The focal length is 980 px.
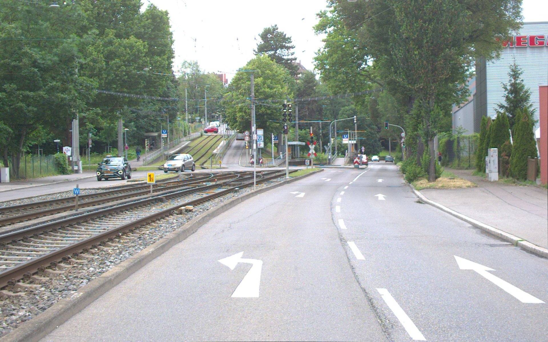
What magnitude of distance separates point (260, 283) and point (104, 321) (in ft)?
9.40

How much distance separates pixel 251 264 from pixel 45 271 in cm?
273

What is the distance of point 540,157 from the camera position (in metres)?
42.2

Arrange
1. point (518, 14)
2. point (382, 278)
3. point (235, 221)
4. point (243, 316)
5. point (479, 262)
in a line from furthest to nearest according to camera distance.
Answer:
1. point (518, 14)
2. point (235, 221)
3. point (479, 262)
4. point (382, 278)
5. point (243, 316)

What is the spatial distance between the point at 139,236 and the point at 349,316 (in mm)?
9329

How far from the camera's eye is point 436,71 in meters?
42.0

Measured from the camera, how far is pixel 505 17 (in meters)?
47.1

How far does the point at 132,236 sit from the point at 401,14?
3548 cm

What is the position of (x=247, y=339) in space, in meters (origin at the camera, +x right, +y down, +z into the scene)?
(-0.20, 1.38, 7.88)

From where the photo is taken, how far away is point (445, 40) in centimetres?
4209

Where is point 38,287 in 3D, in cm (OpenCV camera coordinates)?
(-270, 137, 1129)

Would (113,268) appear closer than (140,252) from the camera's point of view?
Yes

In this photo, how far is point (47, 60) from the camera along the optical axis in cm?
6349

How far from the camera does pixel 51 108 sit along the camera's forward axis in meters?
64.0

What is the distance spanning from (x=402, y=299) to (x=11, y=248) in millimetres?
7679

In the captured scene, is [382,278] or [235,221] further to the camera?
[235,221]

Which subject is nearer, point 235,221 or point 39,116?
point 235,221

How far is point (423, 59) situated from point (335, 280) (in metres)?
31.4

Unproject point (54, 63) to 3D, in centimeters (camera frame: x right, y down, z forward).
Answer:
(-1430, -677, 6423)

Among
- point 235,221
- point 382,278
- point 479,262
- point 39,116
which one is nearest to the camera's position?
point 382,278

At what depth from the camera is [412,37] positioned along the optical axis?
42.3 m

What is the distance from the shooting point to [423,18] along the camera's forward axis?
1655 inches

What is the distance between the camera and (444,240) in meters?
18.2
